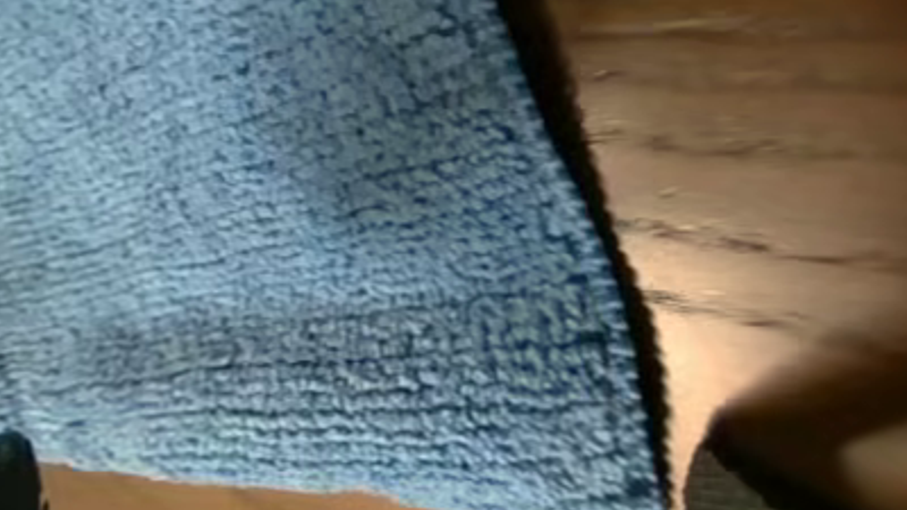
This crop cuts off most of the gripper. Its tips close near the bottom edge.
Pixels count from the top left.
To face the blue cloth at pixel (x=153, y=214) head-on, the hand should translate 3.6 centimeters left and 1.8 centimeters up.
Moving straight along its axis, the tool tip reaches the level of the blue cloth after 4.8 centimeters.
